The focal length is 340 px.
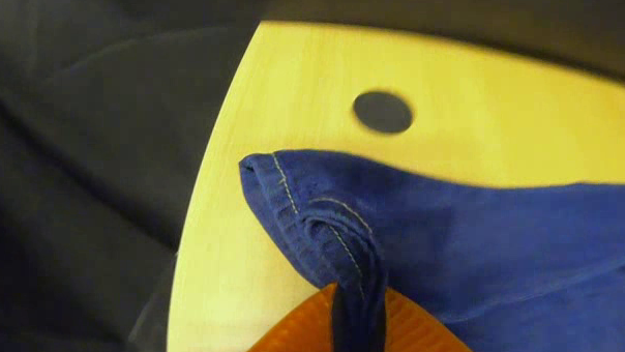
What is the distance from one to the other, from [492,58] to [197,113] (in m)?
0.35

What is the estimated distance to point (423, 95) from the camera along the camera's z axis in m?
0.29

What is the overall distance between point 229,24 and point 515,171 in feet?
1.15

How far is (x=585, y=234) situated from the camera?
201mm

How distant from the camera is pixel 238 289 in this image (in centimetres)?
20.2

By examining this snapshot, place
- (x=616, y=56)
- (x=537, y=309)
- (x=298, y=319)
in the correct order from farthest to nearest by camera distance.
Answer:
(x=616, y=56) > (x=537, y=309) > (x=298, y=319)

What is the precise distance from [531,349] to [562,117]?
27.1 centimetres

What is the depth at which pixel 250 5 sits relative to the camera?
30.9cm

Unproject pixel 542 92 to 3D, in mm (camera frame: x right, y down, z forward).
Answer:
(255, -105, 294)

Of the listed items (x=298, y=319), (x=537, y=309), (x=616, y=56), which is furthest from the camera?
(x=616, y=56)

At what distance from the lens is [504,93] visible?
292mm

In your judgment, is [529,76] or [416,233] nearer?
[416,233]

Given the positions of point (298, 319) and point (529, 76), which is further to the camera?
point (529, 76)

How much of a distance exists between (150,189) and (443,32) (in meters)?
0.41

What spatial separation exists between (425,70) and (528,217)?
0.627 feet

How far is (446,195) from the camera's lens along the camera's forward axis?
0.755 ft

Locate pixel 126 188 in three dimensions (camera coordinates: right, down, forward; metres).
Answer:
(-0.247, 0.022, 0.389)

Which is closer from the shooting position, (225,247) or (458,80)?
(225,247)

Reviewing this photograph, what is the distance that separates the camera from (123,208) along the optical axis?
39.4 cm

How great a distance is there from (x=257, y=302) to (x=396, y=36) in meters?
0.33

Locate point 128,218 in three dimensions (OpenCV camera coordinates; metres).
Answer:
(-0.250, 0.067, 0.395)

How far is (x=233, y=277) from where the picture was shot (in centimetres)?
20.6

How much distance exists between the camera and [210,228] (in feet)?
0.74
